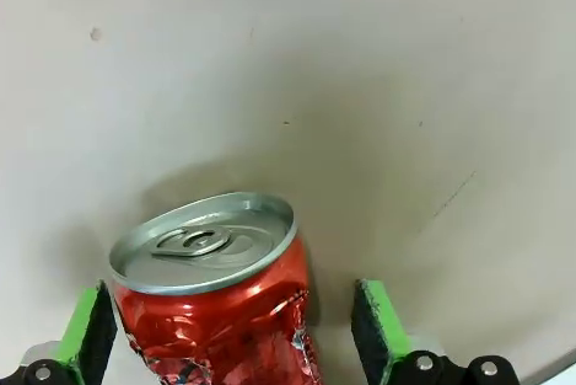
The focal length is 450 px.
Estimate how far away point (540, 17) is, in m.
0.110
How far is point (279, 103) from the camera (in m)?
0.128
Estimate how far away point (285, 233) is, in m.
0.111
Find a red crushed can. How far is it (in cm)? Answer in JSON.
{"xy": [213, 279], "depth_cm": 10.1}
